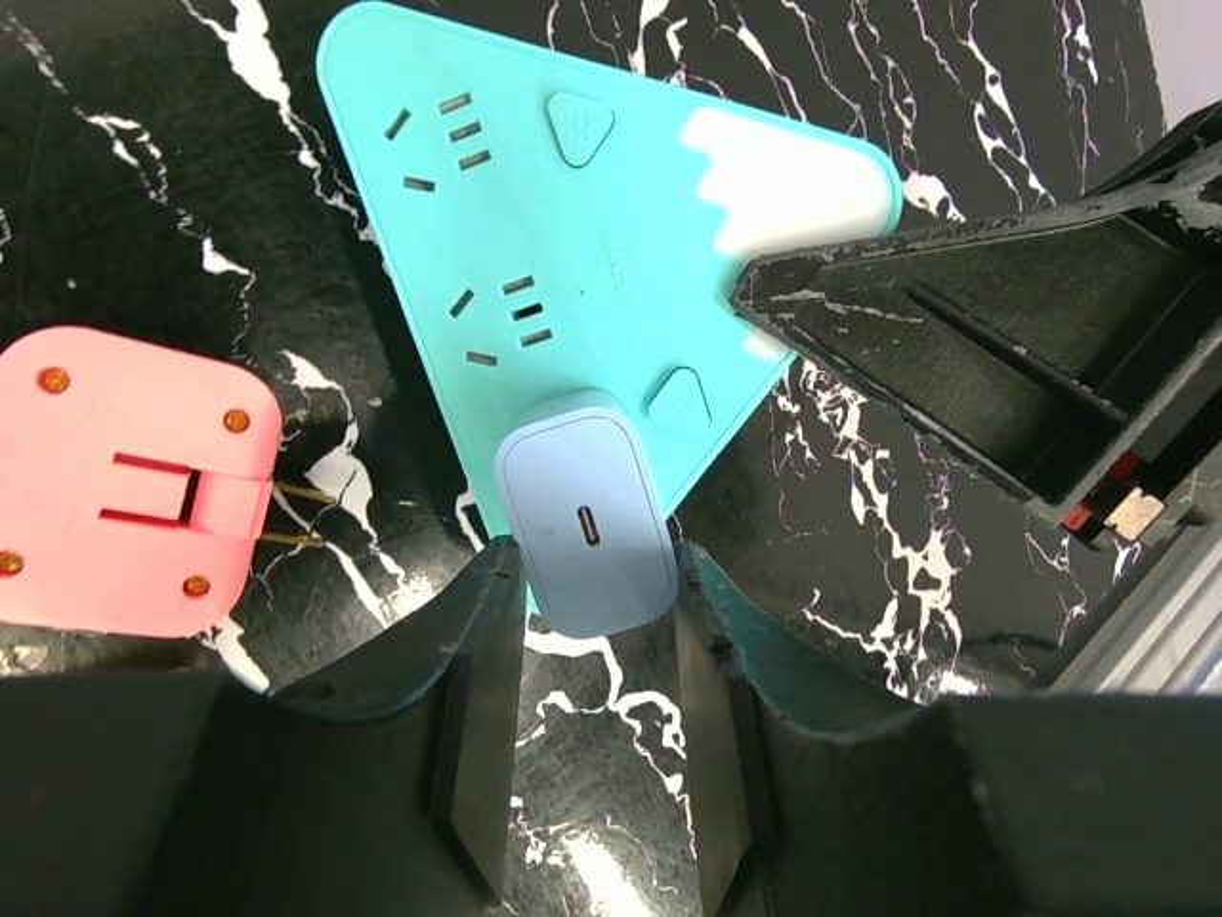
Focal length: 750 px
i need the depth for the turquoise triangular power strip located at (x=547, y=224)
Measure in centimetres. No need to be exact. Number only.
17
